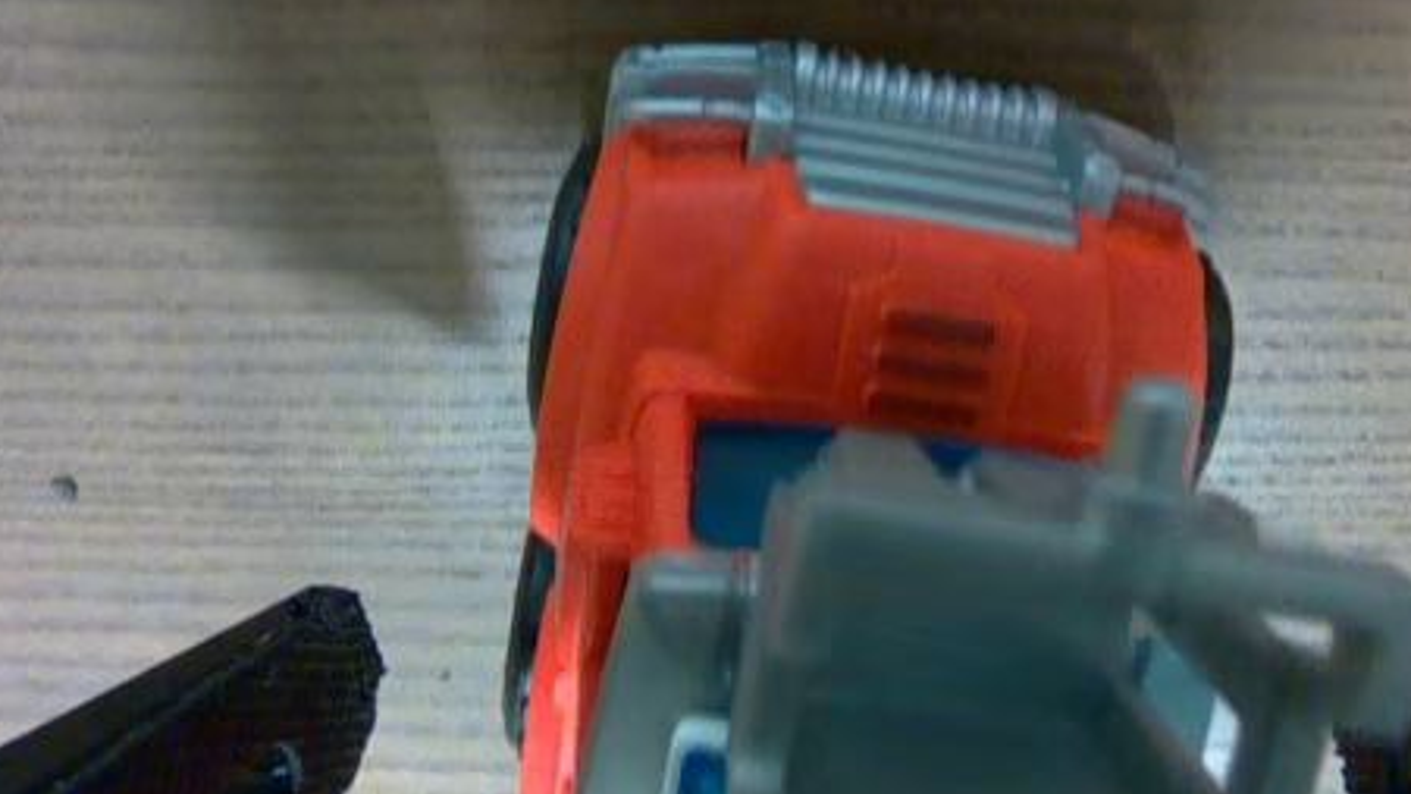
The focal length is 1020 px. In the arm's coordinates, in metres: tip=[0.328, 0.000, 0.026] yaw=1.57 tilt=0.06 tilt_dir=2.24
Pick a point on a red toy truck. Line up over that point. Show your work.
Red toy truck: pixel (870, 246)
Going straight down, the gripper lands at: (816, 423)
Offset right in the image ≈ 0.003 m
Offset up in the image ≈ 0.042 m
Image right, in the arm's axes = (cos(yaw), sin(yaw)) = (cos(1.57), sin(1.57)) = (0.001, 1.000)
Image up, in the arm's axes = (-sin(yaw), cos(yaw)) = (-1.000, 0.001)
Move = offset right * image right + offset up * image up = 0.003 * (0.001, 1.000) + 0.042 * (-1.000, 0.001) = (-0.042, 0.003) m
Goal = tip + move = (0.328, 0.000) + (-0.042, 0.003) = (0.286, 0.003) m
Length of the move = sqrt((-0.042)^2 + 0.003^2) = 0.042 m
Lined up to begin with (within 0.02 m)? 0.042 >= 0.02, so no
